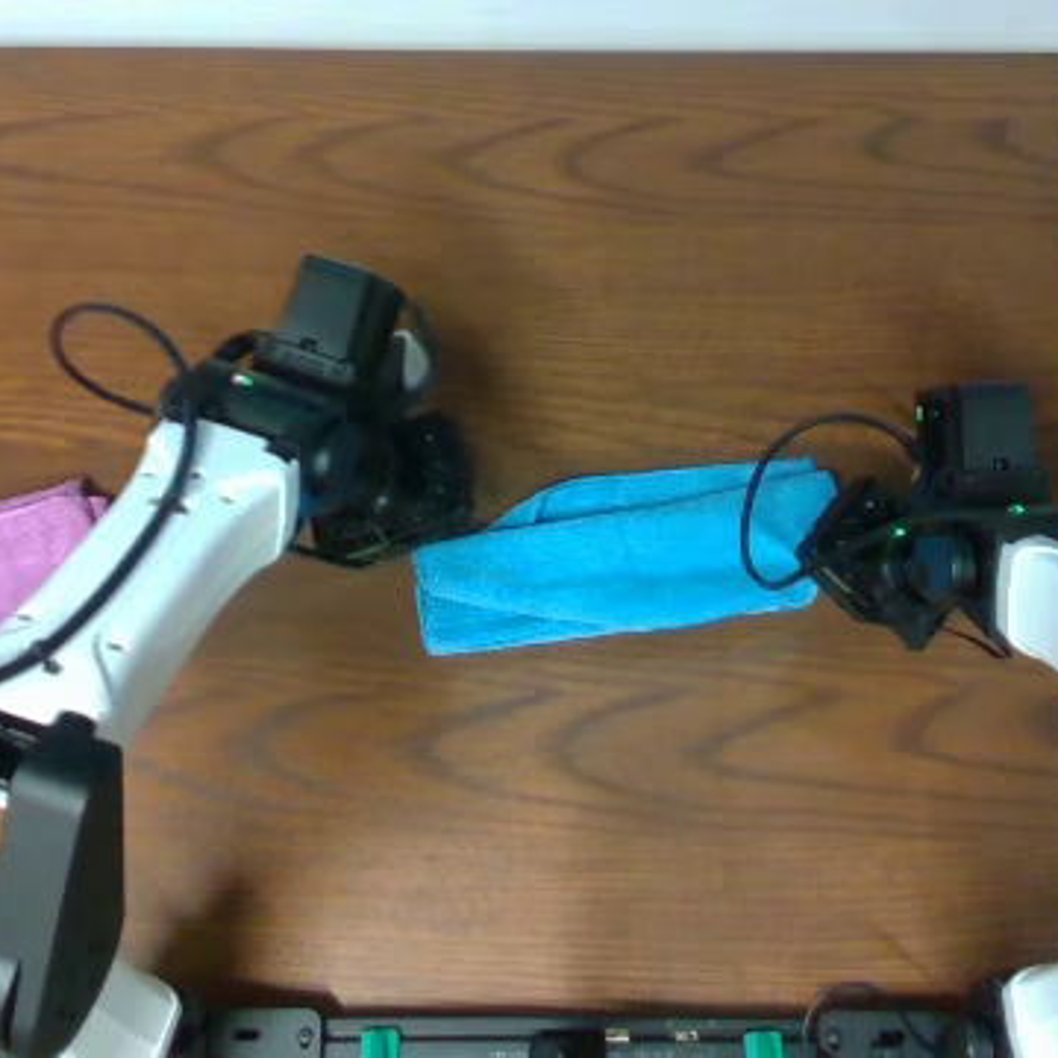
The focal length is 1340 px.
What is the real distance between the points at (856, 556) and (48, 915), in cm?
54.5
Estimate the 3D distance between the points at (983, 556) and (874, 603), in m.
0.17
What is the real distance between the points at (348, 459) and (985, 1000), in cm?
43.5
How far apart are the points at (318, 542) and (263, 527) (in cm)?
21.4
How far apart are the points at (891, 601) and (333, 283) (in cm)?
38.9
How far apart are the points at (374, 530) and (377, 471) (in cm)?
4.9
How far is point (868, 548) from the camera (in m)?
0.82
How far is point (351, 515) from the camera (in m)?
0.73
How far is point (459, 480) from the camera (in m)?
0.75
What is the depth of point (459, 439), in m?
0.77
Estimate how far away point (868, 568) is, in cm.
82.1
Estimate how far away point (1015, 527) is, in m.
0.65
